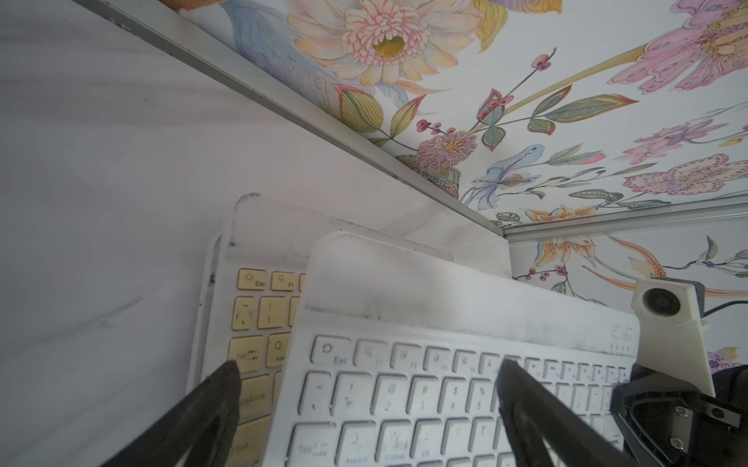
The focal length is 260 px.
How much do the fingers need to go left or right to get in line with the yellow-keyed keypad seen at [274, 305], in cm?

Approximately 4.4 cm to the left.

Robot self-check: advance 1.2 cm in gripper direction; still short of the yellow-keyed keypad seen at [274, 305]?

Yes

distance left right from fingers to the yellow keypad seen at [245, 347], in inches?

Approximately 2.1 in to the left.

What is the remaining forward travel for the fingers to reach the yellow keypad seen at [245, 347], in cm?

Approximately 1.5 cm.

